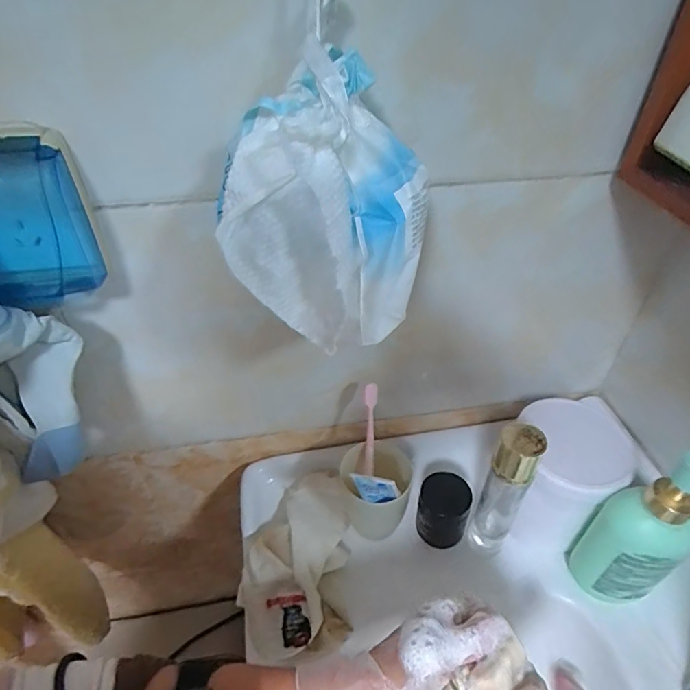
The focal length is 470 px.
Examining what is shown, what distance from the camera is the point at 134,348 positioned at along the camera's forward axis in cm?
46.9

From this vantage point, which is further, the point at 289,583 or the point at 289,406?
the point at 289,406

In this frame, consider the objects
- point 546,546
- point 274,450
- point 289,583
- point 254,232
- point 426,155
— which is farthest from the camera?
point 274,450

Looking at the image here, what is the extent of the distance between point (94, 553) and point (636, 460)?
2.366ft

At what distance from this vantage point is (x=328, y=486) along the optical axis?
589 millimetres

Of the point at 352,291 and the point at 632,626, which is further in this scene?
the point at 632,626

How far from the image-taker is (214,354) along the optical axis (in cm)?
49.6

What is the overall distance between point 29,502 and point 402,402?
41.0cm

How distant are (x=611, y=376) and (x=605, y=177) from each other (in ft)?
0.96

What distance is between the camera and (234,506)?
681mm

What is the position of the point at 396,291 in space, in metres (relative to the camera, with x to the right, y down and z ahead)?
(0.035, -0.036, 0.319)

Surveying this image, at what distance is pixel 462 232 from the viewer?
1.408ft

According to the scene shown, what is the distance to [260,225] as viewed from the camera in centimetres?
27.3

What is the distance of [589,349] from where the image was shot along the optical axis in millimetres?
573

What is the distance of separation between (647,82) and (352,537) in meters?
0.52

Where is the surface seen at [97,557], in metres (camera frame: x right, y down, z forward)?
(-0.368, 0.317, 0.705)

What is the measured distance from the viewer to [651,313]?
1.806ft

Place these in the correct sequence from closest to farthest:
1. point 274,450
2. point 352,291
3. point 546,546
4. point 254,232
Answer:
point 254,232, point 352,291, point 546,546, point 274,450

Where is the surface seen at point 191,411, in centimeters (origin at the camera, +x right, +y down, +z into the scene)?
(-17.5, 7.5, 54.0)

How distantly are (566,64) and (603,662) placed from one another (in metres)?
0.55

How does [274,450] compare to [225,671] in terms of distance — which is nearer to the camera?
[225,671]

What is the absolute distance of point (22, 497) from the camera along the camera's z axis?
0.46m

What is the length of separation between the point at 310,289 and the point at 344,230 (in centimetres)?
4.7
